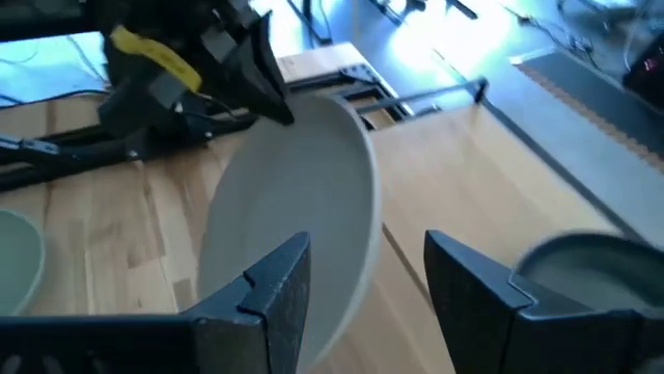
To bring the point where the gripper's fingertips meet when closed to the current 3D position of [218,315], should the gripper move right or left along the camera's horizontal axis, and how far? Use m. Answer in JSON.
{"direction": "left", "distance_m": 0.031}

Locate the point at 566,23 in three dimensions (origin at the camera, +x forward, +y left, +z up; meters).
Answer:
(2.882, -1.977, 1.424)

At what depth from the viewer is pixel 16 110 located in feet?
1.784

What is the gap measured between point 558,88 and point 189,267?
265.6 cm

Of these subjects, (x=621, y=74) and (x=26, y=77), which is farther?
(x=621, y=74)

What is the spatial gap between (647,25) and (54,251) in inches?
155.15

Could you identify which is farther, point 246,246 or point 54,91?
point 54,91

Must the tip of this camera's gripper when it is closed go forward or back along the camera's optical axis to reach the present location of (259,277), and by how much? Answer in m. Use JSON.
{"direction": "back", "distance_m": 0.037}

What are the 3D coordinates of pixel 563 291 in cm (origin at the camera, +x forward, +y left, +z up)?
(25.8, -17.4, -8.0)

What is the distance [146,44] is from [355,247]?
0.174 meters

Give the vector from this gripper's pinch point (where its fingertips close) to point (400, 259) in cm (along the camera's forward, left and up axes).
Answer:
(17.6, -4.2, -4.2)

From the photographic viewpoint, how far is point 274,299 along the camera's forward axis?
0.064m

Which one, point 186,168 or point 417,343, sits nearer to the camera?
point 417,343

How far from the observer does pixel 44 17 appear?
2.034 feet

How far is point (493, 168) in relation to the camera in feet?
1.146

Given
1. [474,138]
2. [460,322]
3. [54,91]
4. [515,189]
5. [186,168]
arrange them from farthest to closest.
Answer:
[54,91]
[186,168]
[474,138]
[515,189]
[460,322]

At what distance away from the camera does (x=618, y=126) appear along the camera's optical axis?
6.901 feet

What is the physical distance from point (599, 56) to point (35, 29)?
3.332 meters

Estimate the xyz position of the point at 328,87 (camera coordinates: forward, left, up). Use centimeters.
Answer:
(63.2, 1.9, 18.8)

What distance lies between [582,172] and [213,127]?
78.77 inches

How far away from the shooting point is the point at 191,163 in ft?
1.667

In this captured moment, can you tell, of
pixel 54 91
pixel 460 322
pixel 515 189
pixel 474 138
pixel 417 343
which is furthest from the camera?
pixel 54 91

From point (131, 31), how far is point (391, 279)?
250mm

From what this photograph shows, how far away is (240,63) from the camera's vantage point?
217 millimetres

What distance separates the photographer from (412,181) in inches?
13.01

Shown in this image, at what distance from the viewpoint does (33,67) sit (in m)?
0.610

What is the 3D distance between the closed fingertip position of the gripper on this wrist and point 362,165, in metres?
0.100
